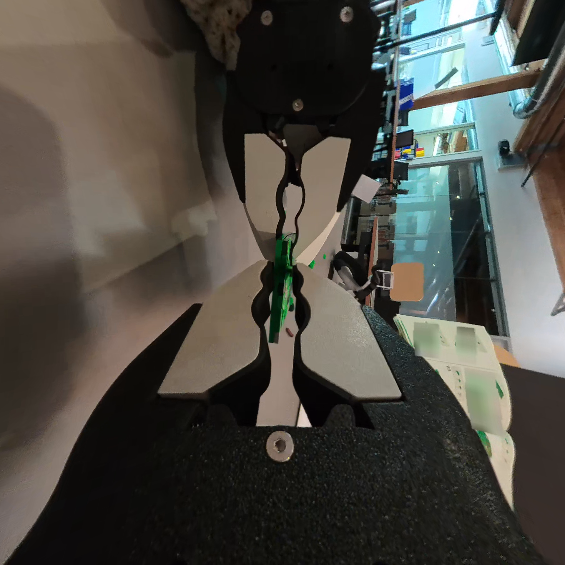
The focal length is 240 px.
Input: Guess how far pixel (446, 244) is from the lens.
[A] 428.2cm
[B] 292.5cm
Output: [A]
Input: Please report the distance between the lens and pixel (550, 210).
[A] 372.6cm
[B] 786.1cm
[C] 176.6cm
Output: [A]
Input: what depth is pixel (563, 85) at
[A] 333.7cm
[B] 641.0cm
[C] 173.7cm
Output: [A]
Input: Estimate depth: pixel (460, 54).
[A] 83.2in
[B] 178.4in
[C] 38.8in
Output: [B]
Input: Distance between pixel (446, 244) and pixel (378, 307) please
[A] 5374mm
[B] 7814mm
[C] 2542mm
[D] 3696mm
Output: [C]
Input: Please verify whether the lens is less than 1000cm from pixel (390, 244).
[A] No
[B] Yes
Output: [B]
